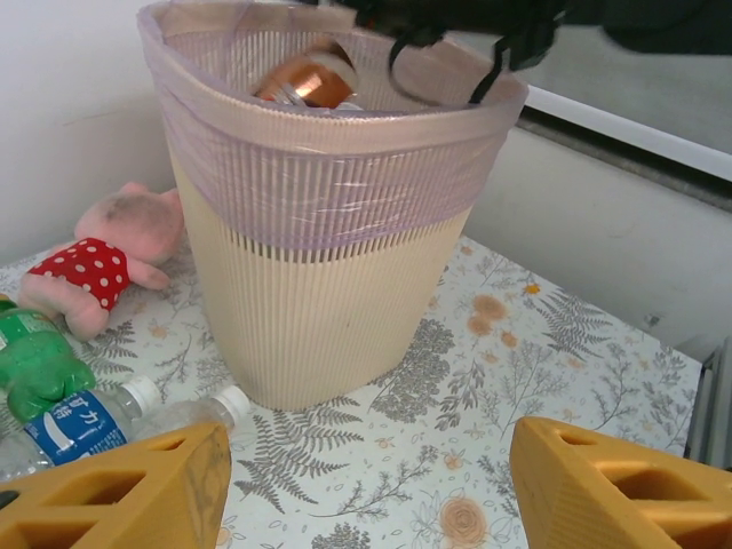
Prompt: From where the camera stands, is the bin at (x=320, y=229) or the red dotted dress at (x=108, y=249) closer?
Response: the bin

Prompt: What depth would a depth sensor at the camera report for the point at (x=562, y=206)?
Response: about 736 mm

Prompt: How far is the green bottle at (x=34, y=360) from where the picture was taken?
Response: about 371 mm

